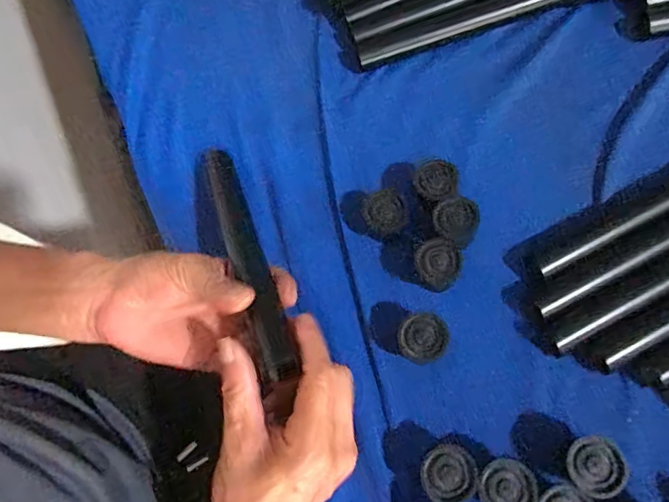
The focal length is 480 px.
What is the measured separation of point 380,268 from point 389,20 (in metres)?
0.24

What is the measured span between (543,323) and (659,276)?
0.297 ft

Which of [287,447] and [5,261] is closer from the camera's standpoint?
[287,447]

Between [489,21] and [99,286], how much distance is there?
0.40 meters

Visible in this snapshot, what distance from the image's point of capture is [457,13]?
1.470ft

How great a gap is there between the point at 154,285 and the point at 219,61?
0.27 meters

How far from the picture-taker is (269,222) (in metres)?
0.42

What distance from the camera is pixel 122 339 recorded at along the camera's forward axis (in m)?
0.34

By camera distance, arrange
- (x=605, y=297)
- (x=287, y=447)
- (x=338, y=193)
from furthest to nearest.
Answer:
(x=338, y=193) > (x=605, y=297) > (x=287, y=447)

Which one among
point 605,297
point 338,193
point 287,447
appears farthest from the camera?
point 338,193

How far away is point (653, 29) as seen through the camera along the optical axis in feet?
1.35

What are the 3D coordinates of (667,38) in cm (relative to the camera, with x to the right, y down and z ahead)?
(29.4, -18.8, 40.8)

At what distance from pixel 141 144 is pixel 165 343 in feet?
0.74

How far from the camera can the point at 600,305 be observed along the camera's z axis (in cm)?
33.4

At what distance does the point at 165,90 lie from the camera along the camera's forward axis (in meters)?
0.50

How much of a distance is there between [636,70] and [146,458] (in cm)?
53.8

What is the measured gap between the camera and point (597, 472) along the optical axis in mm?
287

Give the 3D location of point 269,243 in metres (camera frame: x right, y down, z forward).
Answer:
(-0.056, -0.007, 0.420)

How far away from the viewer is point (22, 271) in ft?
1.13

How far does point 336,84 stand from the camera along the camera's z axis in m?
0.45

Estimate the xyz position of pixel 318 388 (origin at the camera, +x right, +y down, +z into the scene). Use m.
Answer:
(-0.009, 0.079, 0.279)

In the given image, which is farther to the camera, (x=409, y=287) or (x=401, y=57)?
(x=401, y=57)

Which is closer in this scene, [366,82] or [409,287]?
[409,287]
